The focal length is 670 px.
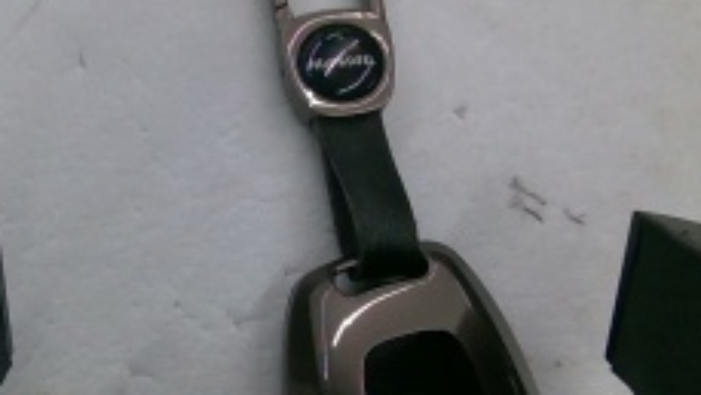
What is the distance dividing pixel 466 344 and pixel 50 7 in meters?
0.10

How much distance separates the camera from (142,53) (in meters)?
0.12

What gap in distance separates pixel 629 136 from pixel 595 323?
0.04 m

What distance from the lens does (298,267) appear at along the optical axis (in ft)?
0.40

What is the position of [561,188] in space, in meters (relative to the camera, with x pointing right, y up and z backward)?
(0.040, 0.002, -0.137)

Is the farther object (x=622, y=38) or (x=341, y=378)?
(x=622, y=38)

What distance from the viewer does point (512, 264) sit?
13.1 cm

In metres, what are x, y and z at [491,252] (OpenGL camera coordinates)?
(0.026, -0.010, -0.131)

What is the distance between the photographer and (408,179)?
0.428 feet

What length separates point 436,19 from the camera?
13.8cm

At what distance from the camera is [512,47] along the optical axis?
141 millimetres

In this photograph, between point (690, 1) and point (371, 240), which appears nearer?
point (371, 240)

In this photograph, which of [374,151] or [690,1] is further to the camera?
[690,1]

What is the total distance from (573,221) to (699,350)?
0.165 feet

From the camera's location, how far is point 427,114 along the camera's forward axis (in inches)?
5.27

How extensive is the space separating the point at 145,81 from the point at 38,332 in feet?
0.17

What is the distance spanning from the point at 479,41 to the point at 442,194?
0.108 ft

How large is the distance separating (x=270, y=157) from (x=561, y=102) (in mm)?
59

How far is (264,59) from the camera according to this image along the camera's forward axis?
0.424ft

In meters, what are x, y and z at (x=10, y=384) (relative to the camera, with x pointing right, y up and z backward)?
(-0.059, -0.033, -0.107)

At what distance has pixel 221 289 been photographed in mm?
119
